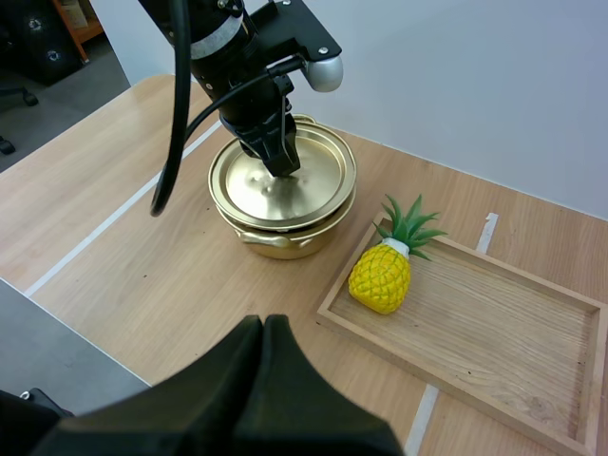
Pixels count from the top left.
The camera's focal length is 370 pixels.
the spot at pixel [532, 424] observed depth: 317 millimeters
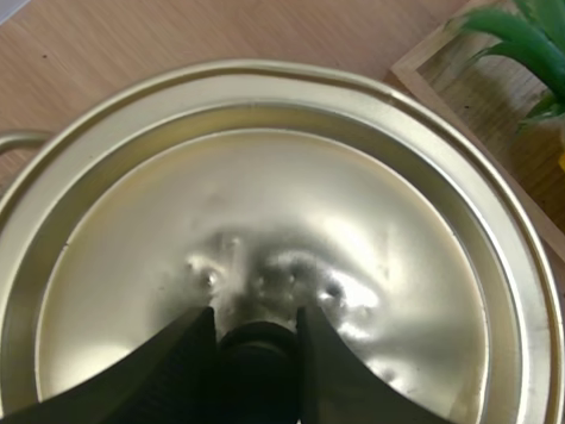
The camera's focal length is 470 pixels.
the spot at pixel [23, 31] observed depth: 232 millimeters
